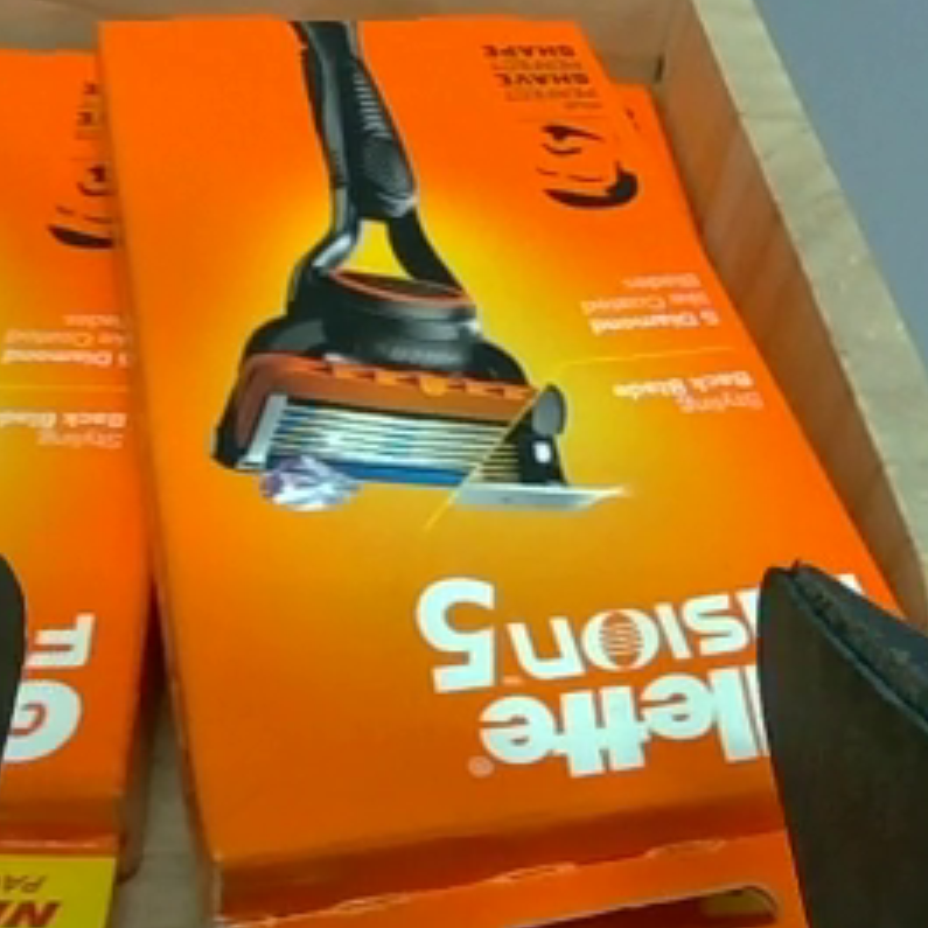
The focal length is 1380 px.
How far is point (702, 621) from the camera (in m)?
0.185
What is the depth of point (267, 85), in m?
0.265
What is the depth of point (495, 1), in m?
0.307
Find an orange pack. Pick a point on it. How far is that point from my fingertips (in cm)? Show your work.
Where the fingertips would meet: at (395, 587), depth ≈ 14.9 cm
Orange pack: at (485, 467), depth ≈ 20.0 cm
Forward = object depth − fingertip depth = 20.0 − 14.9 = 5.1 cm
Right of the fingertips ≈ 1.1 cm
Down from the fingertips ≈ -1.2 cm
Distance = √(forward² + right² + down²) = √(5.1² + 1.1² + (-1.2)²) = 5.4 cm
